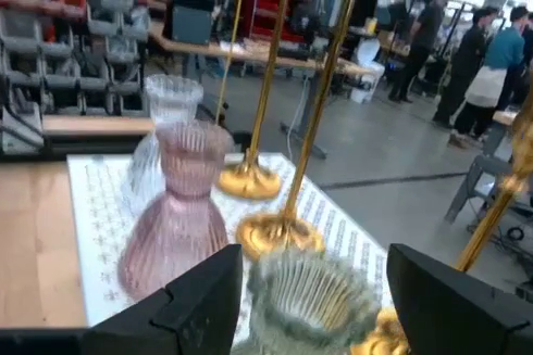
To land the fingertips on the greenish vase at x=304, y=309, translate the gripper 0.3 centimetres left, 1.7 centimetres down and 0.4 centimetres back.
